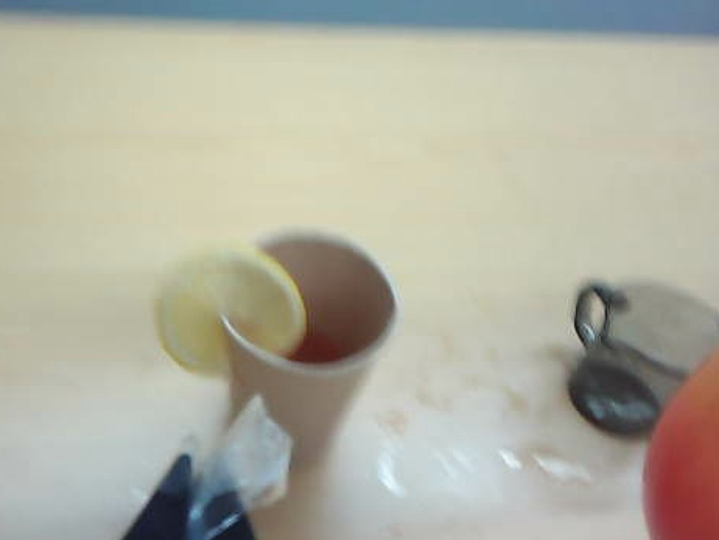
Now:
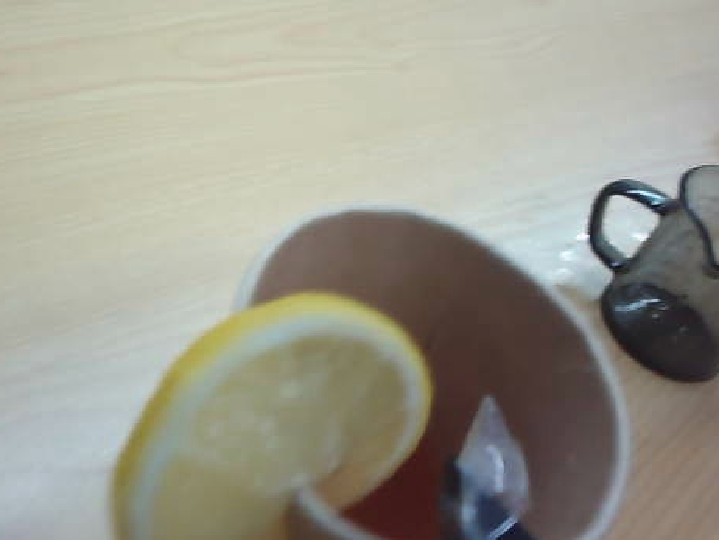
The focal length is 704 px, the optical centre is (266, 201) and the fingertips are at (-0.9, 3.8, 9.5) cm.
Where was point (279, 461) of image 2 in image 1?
[217, 304]
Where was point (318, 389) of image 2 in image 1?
[240, 283]
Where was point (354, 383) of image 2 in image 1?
[258, 287]
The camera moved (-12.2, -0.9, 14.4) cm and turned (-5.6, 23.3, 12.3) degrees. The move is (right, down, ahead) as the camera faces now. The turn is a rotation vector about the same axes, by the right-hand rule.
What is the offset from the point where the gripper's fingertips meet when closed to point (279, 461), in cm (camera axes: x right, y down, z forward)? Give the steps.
Same point in image 1: (217, 304)
Lens distortion: small
Without the rotation = (217, 304) rotated by (5.6, -23.3, -12.3) degrees = (-73, 284)
Disparity in x = -73 - 279 = -352 px
Pixels from centre = -73 - 266 = -339 px
Depth = (focal length * move right - pixels from centre * move ahead) / disparity = (704 * (-12.2) - (-339) * 14.4) / (-352) = (-8588.8 - (-4881.6)) / (-352) = -3707.2 / (-352) = 10.5 cm
Right of the camera = (x - centre x) * depth / focal length = (279 - 266) * 10.5 / 704 = 0.2 cm
Down from the camera = (y - centre y) * depth / focal length = (461 - 201) * 10.5 / 704 = 3.9 cm
Offset = (right, down, depth) - fingertips = (0.2, 3.9, 10.5) - (-0.9, 3.8, 9.5) = (1.1, 0.1, 1.0) cm
If I closed now, would that point be between the fingertips? maybe
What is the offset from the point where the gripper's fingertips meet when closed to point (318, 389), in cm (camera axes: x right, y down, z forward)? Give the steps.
Same point in image 1: (240, 283)
Lens distortion: small
Without the rotation = (240, 283) rotated by (5.6, -23.3, -12.3) degrees = (-52, 255)
Disparity in x = -52 - 318 = -370 px
Pixels from centre = -52 - 266 = -318 px
Depth = (focal length * move right - pixels from centre * move ahead) / disparity = (704 * (-12.2) - (-318) * 14.4) / (-370) = (-8588.8 - (-4579.2)) / (-370) = -4009.6 / (-370) = 10.8 cm
Right of the camera = (x - centre x) * depth / focal length = (318 - 266) * 10.8 / 704 = 0.8 cm
Down from the camera = (y - centre y) * depth / focal length = (389 - 201) * 10.8 / 704 = 2.9 cm
Offset = (right, down, depth) - fingertips = (0.8, 2.9, 10.8) - (-0.9, 3.8, 9.5) = (1.7, -0.9, 1.3) cm
If I closed now, would that point be between the fingertips? no
